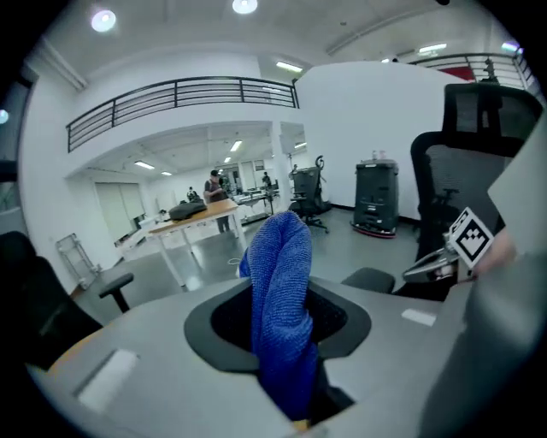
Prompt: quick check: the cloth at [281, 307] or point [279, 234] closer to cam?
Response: That would be the cloth at [281, 307].

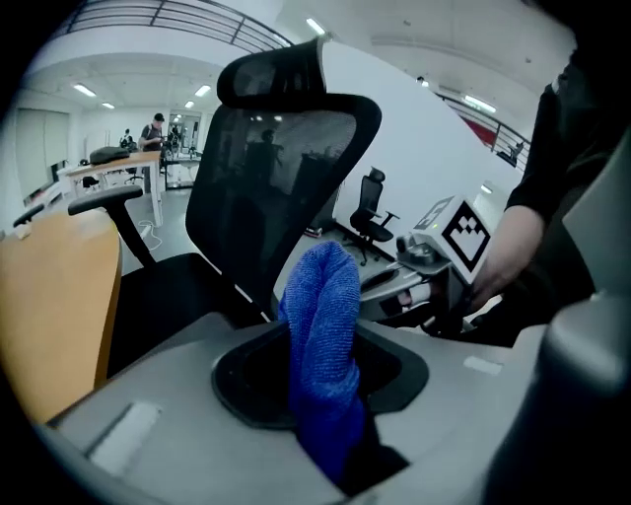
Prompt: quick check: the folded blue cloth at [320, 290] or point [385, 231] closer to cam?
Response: That would be the folded blue cloth at [320, 290].

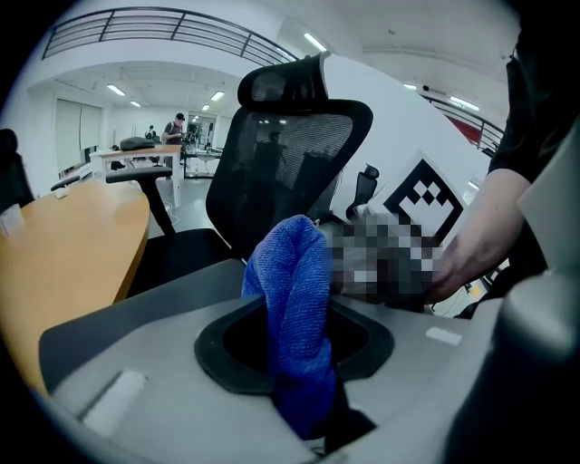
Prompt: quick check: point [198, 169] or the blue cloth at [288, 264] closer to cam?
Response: That would be the blue cloth at [288, 264].

